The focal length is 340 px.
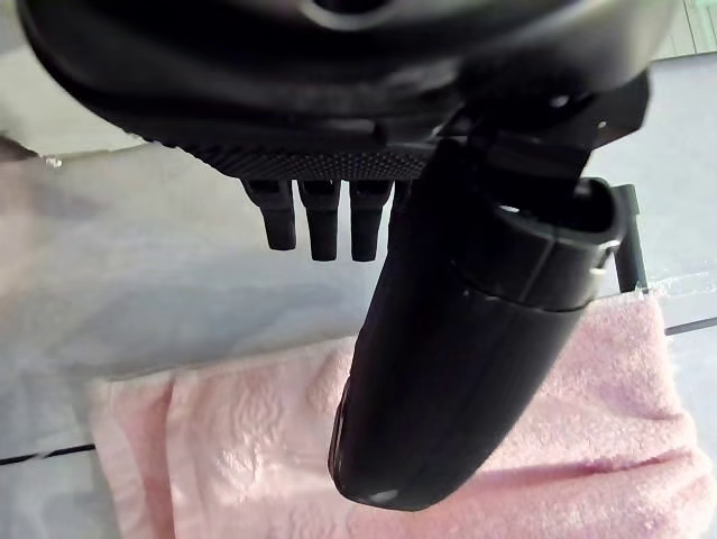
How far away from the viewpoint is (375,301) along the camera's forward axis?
0.200ft

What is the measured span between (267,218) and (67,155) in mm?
193

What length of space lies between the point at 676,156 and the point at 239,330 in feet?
1.143

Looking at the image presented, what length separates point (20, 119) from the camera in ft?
0.646

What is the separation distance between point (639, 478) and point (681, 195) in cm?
20.5

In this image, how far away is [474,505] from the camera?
17.9cm

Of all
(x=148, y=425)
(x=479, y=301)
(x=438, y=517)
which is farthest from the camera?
(x=148, y=425)

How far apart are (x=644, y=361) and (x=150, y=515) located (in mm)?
324

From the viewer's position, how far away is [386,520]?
17.8 cm

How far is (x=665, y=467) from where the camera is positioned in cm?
17.8

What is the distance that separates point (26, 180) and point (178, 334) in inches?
6.00

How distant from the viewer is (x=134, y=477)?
0.232 m

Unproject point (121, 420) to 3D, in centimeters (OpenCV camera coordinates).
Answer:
(-15.8, 10.1, 23.2)

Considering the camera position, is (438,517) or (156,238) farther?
(156,238)

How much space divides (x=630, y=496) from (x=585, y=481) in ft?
0.078

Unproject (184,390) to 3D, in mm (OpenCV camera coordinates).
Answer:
(-104, 73, 208)

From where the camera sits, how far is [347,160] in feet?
0.216

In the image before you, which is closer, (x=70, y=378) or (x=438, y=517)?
(x=438, y=517)

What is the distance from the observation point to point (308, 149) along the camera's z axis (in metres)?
0.062

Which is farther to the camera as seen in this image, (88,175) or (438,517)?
(88,175)

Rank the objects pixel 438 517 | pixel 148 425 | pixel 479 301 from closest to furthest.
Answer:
pixel 479 301 < pixel 438 517 < pixel 148 425

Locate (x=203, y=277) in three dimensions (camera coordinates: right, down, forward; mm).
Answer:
(-108, 6, 245)

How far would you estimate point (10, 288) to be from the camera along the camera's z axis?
246 mm
